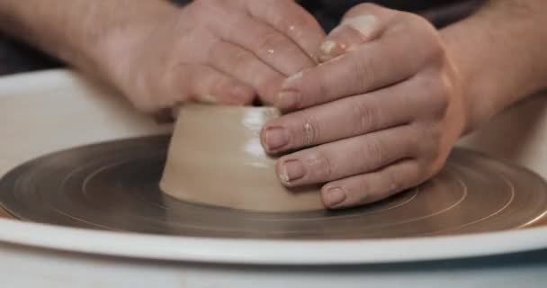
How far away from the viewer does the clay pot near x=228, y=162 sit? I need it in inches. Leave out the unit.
23.0
